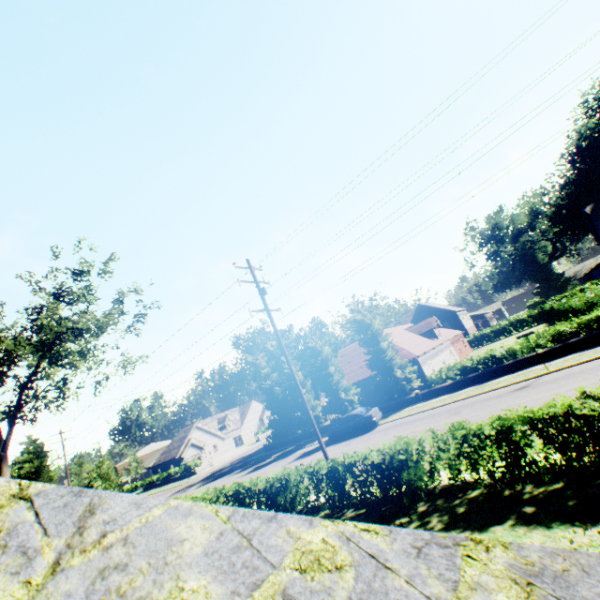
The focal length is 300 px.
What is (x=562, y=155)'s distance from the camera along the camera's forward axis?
4984 cm

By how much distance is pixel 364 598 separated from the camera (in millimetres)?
690

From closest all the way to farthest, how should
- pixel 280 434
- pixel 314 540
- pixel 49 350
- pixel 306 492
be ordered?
pixel 314 540 → pixel 306 492 → pixel 49 350 → pixel 280 434

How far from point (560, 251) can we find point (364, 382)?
7309 cm

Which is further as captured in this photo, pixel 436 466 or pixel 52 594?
pixel 436 466

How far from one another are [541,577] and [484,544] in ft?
0.44

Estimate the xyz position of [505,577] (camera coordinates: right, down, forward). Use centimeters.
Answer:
(54, 73, 79)

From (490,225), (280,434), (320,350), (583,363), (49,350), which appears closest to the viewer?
(583,363)

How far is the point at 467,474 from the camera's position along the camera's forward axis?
976cm

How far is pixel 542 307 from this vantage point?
4566 cm

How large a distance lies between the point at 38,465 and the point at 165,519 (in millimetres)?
46098

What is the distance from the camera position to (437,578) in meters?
0.76

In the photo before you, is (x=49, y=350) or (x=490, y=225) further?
(x=490, y=225)

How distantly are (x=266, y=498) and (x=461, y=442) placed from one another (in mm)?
8909

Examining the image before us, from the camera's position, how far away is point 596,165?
142 feet

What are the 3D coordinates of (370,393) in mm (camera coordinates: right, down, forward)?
(7557, 9960, 32031)

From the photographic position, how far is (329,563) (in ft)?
2.49

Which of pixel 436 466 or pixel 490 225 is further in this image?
pixel 490 225

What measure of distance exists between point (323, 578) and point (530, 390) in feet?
65.0

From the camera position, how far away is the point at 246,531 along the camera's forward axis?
82 cm

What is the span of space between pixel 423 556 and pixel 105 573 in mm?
787

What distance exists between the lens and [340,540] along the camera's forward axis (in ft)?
2.72

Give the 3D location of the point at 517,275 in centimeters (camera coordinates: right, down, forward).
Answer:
(5581, -636, 7681)
